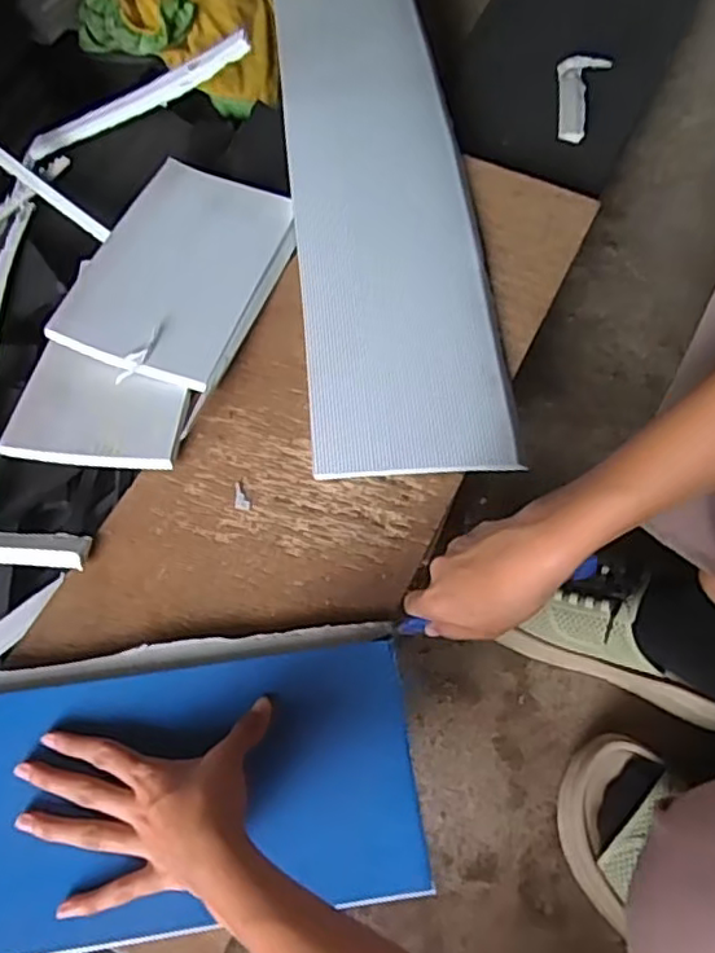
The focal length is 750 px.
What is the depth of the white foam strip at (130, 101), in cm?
63.5
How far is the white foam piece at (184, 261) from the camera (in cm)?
64.7
